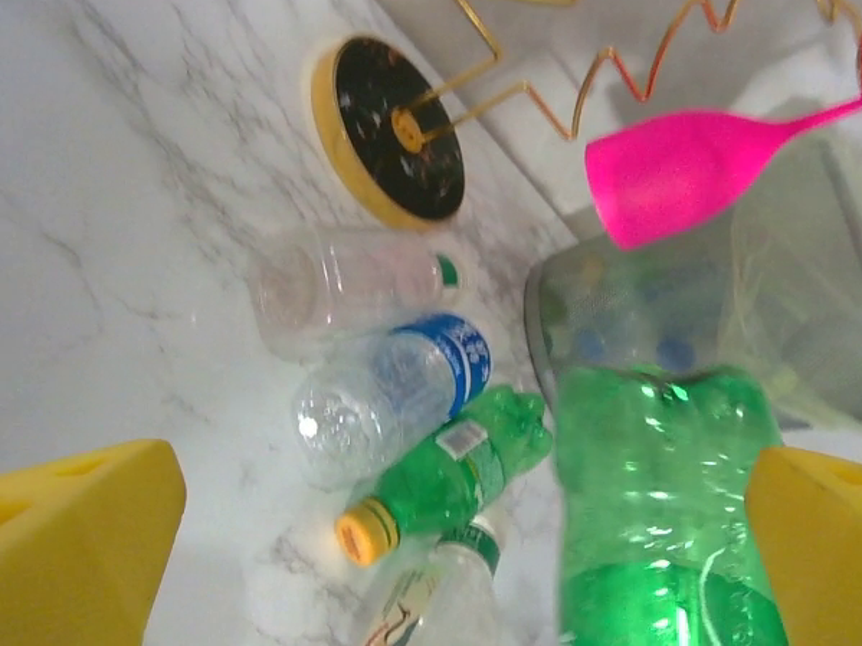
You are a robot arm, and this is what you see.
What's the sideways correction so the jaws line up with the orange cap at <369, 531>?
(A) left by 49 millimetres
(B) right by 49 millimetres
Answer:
A
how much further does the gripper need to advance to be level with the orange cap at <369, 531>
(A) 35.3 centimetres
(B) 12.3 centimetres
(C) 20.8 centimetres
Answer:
B
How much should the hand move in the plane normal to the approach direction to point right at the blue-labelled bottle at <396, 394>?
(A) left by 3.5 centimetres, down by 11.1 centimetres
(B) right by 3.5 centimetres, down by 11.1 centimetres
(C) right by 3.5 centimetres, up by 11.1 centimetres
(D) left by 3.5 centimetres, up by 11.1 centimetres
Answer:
A
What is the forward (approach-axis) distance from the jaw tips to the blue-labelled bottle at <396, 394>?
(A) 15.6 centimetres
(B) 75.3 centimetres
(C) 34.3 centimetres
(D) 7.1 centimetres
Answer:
A
